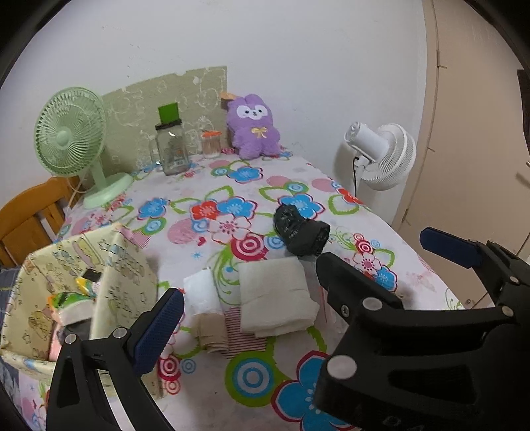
Query: In terms of distance to the camera, which is greater: the small white roll or the white floor fan?
Result: The white floor fan.
Query: Judging by the image, how wide do you think the folded white cloth at pixel (275, 298) is in cm?
Result: 6.8 cm.
Query: What's the 3D distance the white floor fan at pixel (384, 156) to the rolled black cloth at pixel (301, 232) in cm?
Result: 59.6 cm.
Query: How far is the yellow fabric box at pixel (125, 265) away from the purple plush at pixel (253, 126) in cm?
Result: 47.1 cm.
Query: Compare the depth of the rolled black cloth at pixel (301, 232) and the purple plush; which is closer to the camera?
Result: The rolled black cloth.
